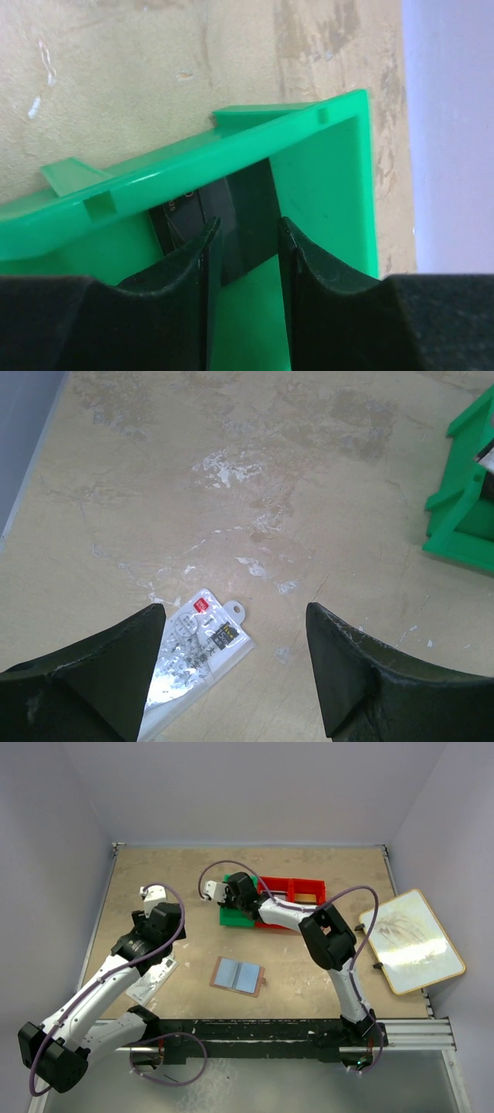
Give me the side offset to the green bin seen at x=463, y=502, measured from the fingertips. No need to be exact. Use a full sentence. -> The left/right displacement of the green bin seen at x=463, y=502 relative to the tool tip is 0.19 meters right.
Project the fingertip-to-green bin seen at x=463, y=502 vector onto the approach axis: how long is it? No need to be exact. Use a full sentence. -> To be level with the green bin seen at x=463, y=502, the gripper must still advance 0.12 meters.
